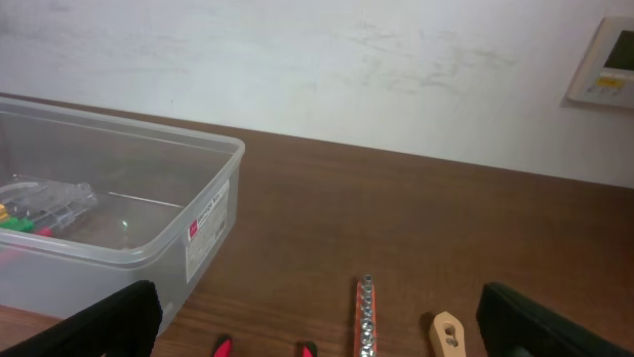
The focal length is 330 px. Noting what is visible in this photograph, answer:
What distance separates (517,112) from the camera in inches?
22.10

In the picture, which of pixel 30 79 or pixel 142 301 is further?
pixel 30 79

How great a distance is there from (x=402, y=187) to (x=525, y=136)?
0.26 meters

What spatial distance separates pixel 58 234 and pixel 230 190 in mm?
193

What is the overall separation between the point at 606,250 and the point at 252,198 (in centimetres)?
46.4

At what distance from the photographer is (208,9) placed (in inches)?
21.55

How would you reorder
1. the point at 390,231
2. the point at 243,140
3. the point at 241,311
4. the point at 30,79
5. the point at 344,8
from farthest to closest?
the point at 30,79 > the point at 243,140 > the point at 344,8 > the point at 390,231 > the point at 241,311

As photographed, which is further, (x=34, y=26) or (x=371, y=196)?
(x=34, y=26)

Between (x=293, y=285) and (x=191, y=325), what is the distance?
9.5 cm

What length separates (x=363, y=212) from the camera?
0.44 meters

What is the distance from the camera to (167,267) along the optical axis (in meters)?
0.23

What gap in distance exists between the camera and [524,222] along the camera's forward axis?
46.4 cm

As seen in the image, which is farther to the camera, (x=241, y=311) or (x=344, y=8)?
(x=344, y=8)

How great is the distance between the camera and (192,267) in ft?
0.91

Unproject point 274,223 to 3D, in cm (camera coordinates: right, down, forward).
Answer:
(-5.1, 5.3, 40.0)

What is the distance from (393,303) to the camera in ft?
1.03

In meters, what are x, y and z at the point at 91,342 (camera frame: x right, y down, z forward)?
(-0.046, 0.034, 0.068)

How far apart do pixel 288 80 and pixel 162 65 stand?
9.25 inches

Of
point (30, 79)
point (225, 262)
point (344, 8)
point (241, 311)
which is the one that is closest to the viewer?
point (241, 311)

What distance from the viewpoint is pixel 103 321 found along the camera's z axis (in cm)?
7.1

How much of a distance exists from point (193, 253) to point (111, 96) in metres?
0.53

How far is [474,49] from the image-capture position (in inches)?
20.63

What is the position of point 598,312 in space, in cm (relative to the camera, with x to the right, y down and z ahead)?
(28.4, 13.5, 33.3)
